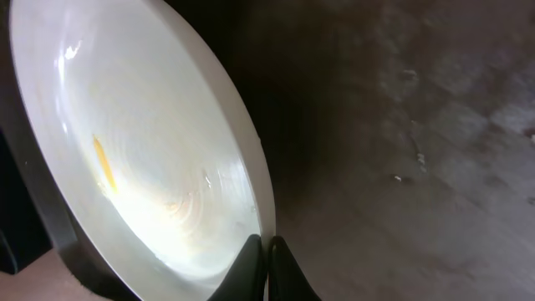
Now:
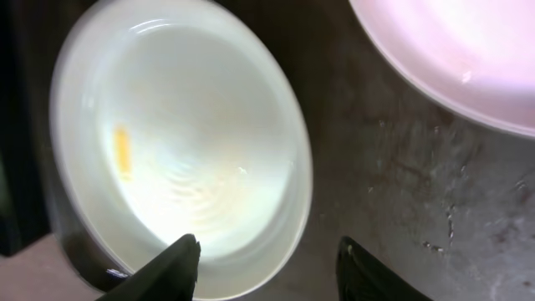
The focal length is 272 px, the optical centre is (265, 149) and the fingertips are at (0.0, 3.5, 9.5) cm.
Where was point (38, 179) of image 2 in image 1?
[28, 197]
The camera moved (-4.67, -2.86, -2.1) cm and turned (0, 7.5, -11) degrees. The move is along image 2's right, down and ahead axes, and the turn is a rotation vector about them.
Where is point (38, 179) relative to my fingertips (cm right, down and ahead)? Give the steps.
In image 1: (28, 197)
Lens distortion: small
With the camera's turn undone = (28, 197) rotated by (0, -7.5, 11) degrees = (-49, 147)
Disparity in x = -49 − 38 = -87 px
Pixels from centre = -49 − 265 = -314 px
Depth = (focal length × move right − pixels from centre × move ahead) ÷ disparity = (272 × (-4.67) − (-314) × (-2.1)) ÷ (-87) = (-1270.24 − 659.4) ÷ (-87) = -1929.64 ÷ (-87) = 22.2 cm
Right of the camera ≈ -18.7 cm
Down from the camera ≈ 2.5 cm
Offset = (right, down, depth) − fingertips = (-18.7, 2.5, 22.2) − (0.0, 3.5, 9.5) = (-18.7, -1.0, 12.7) cm
Would the fingertips close on that exact spot? no
